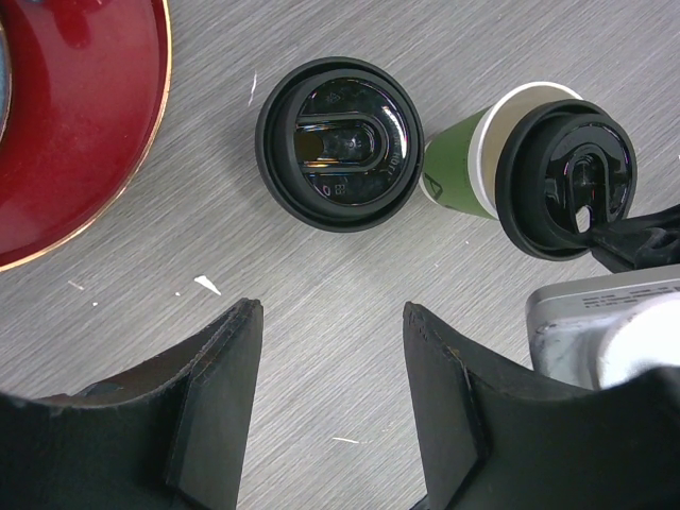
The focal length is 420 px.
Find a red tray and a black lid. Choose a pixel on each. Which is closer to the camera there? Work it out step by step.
Red tray: at (90, 58), depth ≈ 27.1 cm
Black lid: at (338, 138), depth ≈ 20.3 cm
Depths: 20.3 < 27.1
Closer to the camera: black lid
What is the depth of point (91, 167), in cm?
27.9
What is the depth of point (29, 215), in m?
0.273
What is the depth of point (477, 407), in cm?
7.2
